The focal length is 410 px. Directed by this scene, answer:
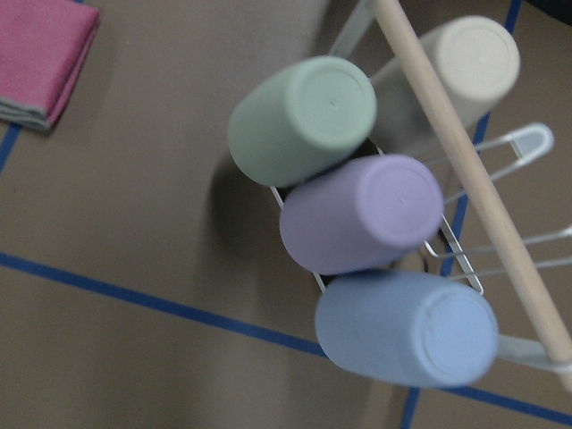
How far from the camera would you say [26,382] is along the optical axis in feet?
1.055

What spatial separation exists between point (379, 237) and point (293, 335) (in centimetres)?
17.3

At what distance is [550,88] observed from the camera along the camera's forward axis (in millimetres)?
424

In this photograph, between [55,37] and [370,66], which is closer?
[55,37]

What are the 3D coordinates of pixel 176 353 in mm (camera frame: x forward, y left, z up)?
(340, 90, -116)

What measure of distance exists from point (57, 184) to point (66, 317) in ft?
0.361

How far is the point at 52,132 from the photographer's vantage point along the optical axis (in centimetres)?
34.9

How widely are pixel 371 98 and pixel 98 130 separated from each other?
244 millimetres

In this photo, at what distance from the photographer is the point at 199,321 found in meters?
0.346

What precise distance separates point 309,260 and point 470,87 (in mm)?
146

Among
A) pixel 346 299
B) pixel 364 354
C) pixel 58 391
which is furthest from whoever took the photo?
pixel 58 391

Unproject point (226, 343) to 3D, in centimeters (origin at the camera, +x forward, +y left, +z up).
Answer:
(34.7, 5.0, -11.0)

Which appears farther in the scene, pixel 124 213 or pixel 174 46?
pixel 174 46

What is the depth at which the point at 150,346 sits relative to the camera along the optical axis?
33.8 cm

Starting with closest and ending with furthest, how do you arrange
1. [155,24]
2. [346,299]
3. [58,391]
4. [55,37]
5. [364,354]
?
[364,354] < [346,299] < [58,391] < [55,37] < [155,24]

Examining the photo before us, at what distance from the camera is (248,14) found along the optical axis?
1.278 ft

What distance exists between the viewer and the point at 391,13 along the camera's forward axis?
22.6 cm

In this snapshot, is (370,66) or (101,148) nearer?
(101,148)

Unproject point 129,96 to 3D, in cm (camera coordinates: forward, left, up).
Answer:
(36.3, 13.8, 10.2)

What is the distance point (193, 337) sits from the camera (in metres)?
0.344

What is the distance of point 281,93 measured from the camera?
225mm

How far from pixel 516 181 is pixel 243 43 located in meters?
0.295

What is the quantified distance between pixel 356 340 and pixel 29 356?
0.259m
